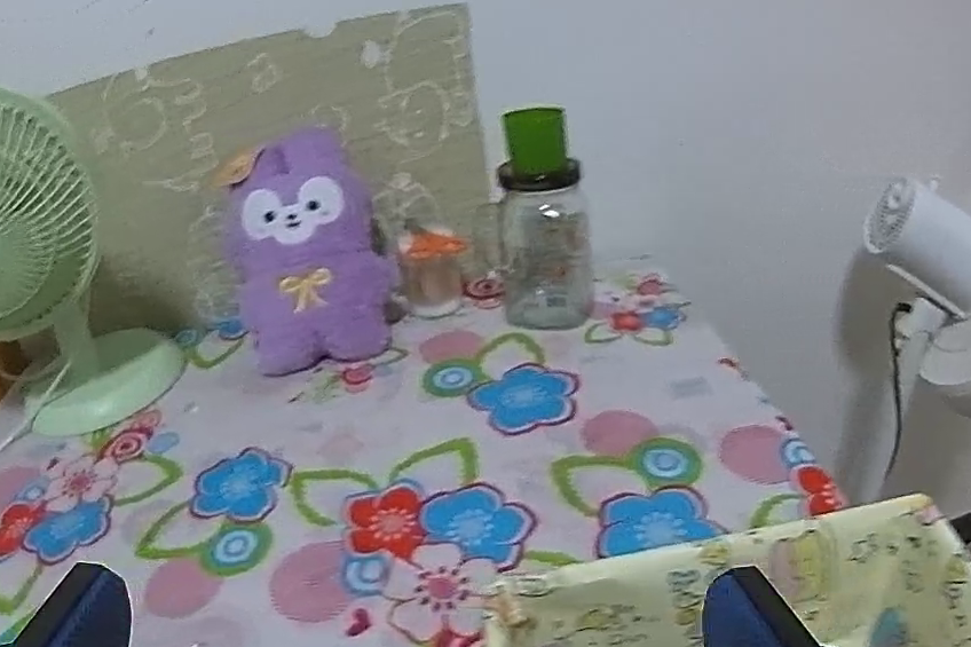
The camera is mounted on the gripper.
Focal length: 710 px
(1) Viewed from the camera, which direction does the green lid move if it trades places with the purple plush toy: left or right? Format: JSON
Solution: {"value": "left"}
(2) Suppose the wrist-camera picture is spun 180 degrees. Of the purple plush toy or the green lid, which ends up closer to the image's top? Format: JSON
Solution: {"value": "the purple plush toy"}
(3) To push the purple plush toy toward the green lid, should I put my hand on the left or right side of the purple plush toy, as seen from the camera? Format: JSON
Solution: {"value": "left"}
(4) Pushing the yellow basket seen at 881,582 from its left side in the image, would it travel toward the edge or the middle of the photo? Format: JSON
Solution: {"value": "the edge"}
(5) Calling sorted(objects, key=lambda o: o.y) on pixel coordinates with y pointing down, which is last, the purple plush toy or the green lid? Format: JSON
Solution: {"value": "the purple plush toy"}
